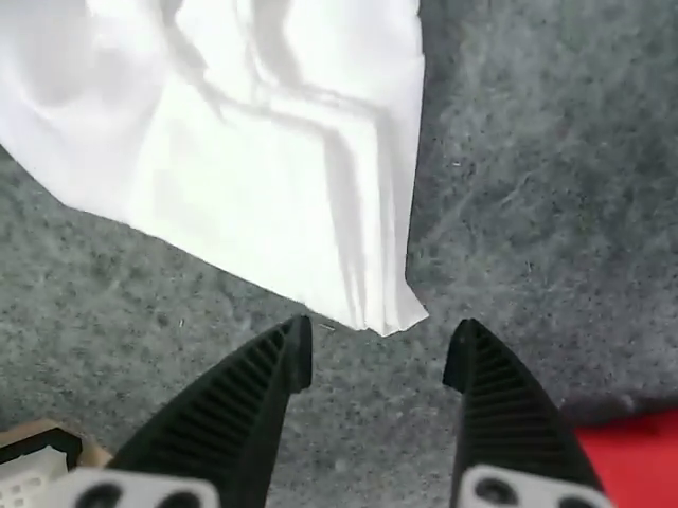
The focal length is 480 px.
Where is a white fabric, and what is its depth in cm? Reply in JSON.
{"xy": [244, 131], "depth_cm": 16.6}
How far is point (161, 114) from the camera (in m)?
0.174
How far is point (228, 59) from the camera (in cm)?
16.1
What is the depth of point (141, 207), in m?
0.191
